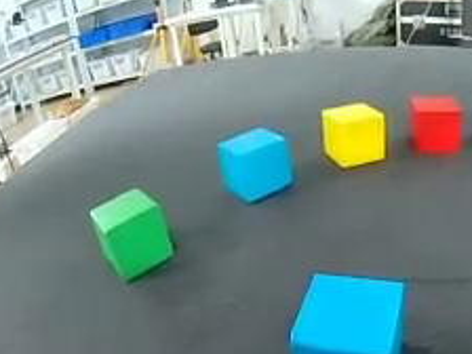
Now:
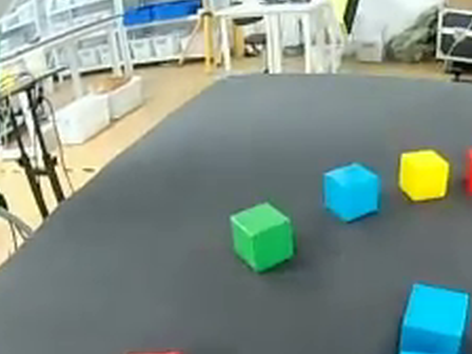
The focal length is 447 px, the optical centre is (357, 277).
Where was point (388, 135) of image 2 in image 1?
[319, 102]
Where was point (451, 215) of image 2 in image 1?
[394, 182]
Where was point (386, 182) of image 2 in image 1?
[304, 147]
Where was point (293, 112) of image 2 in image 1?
[214, 94]
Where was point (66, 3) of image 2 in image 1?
[21, 30]
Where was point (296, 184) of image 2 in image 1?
[198, 167]
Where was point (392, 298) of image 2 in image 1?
[302, 297]
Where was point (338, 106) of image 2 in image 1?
[265, 81]
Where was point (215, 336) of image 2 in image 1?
out of view
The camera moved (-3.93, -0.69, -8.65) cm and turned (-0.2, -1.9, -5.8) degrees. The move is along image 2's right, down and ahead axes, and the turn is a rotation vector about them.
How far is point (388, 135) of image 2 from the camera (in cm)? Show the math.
Same point in image 1: (319, 102)
Lens distortion: too large to triangulate
Depth ≈ 46.3 cm
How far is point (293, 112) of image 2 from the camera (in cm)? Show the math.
Same point in image 1: (214, 94)
Lens distortion: too large to triangulate
Depth ≈ 52.2 cm
